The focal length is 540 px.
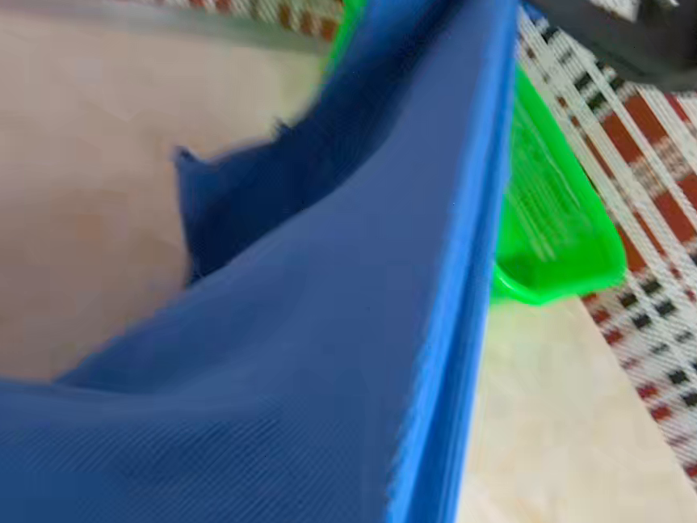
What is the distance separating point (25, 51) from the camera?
0.41 meters

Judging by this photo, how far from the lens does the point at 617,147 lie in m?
0.70

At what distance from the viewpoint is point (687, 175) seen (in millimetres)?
644

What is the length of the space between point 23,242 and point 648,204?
26.34 inches

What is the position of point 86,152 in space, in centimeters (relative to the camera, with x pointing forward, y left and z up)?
(39.8, 18.4, 7.0)

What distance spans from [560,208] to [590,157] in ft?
0.43

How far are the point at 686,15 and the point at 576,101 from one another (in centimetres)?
54.1

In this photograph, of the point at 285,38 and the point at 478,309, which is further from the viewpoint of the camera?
the point at 285,38

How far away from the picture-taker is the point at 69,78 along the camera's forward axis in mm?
423

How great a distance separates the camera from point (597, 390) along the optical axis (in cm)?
60.9

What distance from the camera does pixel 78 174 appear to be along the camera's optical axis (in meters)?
0.39

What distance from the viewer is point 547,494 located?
0.48 meters

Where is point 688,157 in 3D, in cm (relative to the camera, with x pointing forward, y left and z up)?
(64.1, -40.5, 11.3)

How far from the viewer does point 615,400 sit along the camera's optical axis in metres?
0.62

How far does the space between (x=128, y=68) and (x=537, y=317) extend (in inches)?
18.56

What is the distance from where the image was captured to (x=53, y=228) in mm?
355

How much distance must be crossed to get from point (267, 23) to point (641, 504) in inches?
25.17

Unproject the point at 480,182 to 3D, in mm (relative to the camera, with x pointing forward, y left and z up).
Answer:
(151, -37, 20)

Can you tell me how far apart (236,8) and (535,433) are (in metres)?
0.52

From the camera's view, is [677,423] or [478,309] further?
[677,423]
